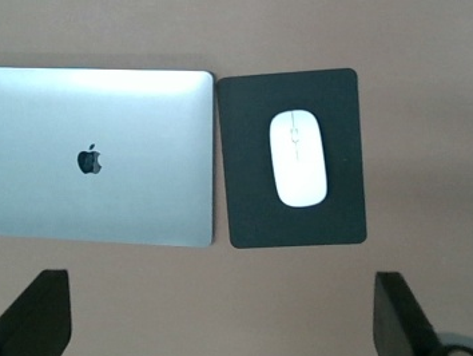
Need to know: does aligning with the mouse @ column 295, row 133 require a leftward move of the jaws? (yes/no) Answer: no
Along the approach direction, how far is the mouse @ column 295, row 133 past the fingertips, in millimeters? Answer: 430 millimeters
